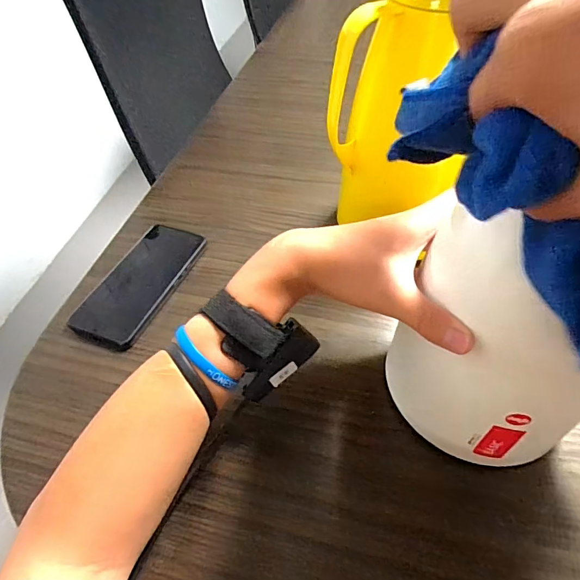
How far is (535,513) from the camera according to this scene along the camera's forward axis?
1.013 ft

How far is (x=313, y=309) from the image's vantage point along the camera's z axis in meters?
0.443

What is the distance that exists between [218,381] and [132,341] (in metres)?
0.178

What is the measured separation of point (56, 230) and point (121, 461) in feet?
5.039

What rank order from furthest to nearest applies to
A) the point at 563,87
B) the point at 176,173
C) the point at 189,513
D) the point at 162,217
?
the point at 176,173, the point at 162,217, the point at 189,513, the point at 563,87

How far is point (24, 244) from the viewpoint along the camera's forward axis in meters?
1.380

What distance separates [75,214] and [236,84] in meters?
1.094

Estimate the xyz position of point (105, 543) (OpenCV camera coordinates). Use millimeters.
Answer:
(-109, 149, 244)

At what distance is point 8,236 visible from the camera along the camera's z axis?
129.1 centimetres

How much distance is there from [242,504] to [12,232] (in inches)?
52.69

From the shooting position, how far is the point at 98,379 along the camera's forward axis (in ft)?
1.282

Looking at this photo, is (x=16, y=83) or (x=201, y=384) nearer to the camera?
(x=201, y=384)

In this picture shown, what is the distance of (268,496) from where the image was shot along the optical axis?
1.095ft

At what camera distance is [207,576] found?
0.300 m

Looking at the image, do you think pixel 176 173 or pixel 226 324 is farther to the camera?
pixel 176 173

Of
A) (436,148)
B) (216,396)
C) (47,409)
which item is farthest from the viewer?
(47,409)

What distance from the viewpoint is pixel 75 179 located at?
1.579 meters

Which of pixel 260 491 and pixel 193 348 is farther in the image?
pixel 260 491

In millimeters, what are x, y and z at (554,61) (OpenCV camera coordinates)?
(72, -63, 113)

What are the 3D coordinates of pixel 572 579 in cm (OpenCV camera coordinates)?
(19.4, 19.8, 28.5)

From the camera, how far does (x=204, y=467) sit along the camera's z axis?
0.327 m

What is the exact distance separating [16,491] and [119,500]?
0.492ft

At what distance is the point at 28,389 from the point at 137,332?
0.106 m
